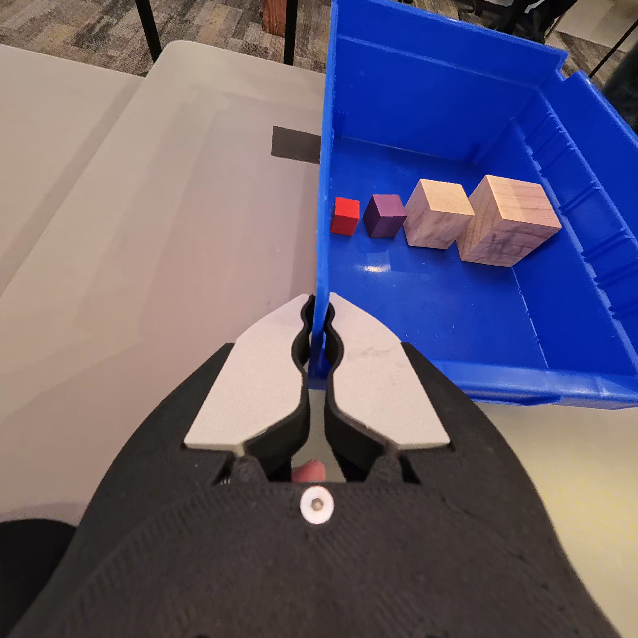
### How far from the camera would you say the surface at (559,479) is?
Approximately 0.178 m.

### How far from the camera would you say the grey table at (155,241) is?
Approximately 0.201 m.

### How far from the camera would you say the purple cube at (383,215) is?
Approximately 0.216 m.

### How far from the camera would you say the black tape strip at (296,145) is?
Approximately 0.280 m.

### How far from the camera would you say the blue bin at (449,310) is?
Approximately 0.215 m.

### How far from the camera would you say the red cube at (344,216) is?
Approximately 0.215 m.

